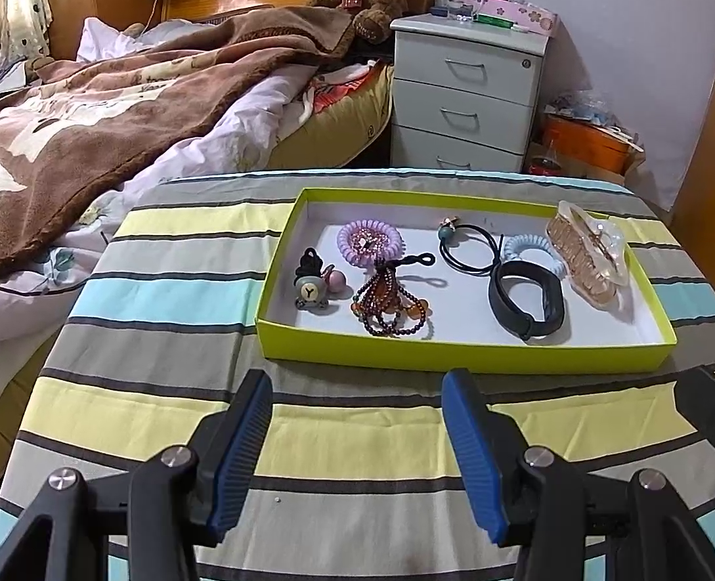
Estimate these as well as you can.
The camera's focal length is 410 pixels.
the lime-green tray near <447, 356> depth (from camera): 22.1 cm
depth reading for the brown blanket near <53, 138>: 59.4 cm
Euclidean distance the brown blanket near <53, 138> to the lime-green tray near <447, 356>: 82.7 cm
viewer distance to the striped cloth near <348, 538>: 16.8 cm
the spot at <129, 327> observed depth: 25.5 cm
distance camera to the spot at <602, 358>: 21.5 cm
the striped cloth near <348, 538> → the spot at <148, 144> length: 65.6 cm
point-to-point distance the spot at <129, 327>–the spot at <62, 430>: 9.1 cm
